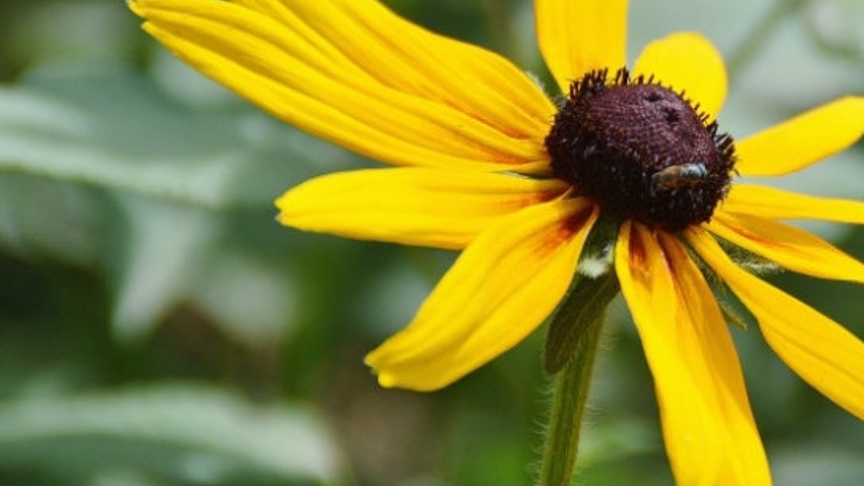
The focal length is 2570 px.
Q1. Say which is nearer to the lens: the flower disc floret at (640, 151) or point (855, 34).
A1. The flower disc floret at (640, 151) sits closer.

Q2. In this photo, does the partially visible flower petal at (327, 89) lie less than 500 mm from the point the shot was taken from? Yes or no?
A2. yes

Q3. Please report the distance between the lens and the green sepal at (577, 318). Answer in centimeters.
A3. Its depth is about 20.8 cm.

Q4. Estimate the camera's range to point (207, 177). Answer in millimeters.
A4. Approximately 261 mm.

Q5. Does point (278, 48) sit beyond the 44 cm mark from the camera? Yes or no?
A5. no

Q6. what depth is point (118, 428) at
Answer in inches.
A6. It's roughly 11.0 in from the lens.

